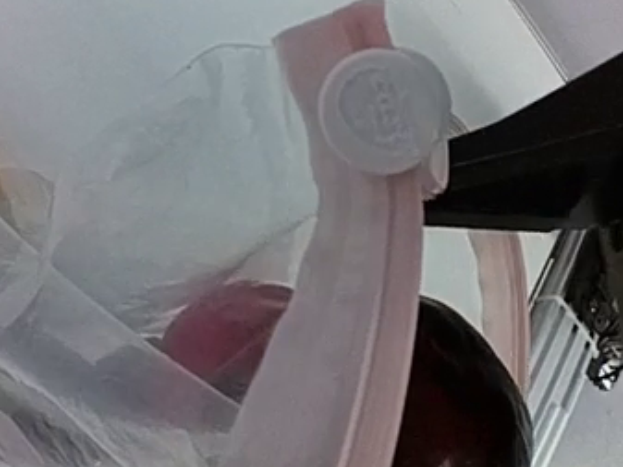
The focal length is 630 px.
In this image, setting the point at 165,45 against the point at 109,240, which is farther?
the point at 165,45

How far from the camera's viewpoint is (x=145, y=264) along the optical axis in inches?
14.75

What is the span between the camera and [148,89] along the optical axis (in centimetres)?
40.0

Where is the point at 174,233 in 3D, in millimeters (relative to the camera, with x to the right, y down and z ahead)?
(-84, 1, 384)

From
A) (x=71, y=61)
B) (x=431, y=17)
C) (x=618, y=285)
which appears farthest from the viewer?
(x=431, y=17)

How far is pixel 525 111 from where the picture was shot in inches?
4.84

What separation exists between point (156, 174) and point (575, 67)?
1.788 feet

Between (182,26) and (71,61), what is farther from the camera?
(182,26)

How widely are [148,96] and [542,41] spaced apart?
0.484 metres

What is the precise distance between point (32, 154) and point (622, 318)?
0.327 metres

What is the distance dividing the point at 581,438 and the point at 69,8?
0.607 m

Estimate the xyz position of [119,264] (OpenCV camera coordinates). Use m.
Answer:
(-0.115, 0.021, 0.367)

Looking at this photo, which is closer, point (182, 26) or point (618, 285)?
point (618, 285)

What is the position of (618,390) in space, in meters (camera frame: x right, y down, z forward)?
(0.341, 0.184, 0.639)

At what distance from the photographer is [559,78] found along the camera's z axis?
0.675 meters

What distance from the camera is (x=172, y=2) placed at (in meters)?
0.418

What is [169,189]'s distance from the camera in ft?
1.264

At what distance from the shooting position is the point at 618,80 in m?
0.119

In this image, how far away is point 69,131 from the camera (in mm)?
367

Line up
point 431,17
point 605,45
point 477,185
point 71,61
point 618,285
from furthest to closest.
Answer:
point 605,45 → point 431,17 → point 71,61 → point 618,285 → point 477,185

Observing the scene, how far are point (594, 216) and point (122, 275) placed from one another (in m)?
0.284

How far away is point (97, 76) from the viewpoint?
381mm

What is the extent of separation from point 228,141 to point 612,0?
0.488 meters
